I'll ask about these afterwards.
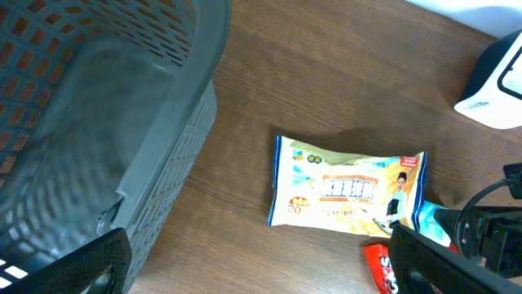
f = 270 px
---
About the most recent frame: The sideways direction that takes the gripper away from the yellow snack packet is left.
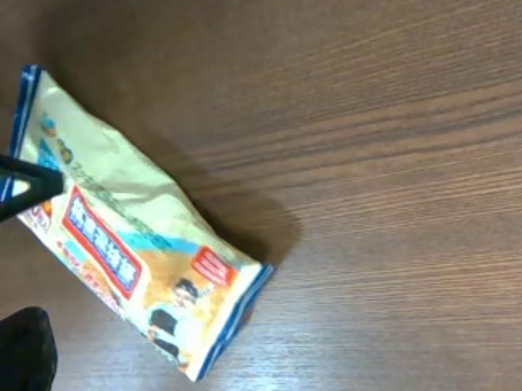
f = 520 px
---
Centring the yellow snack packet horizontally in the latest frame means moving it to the right.
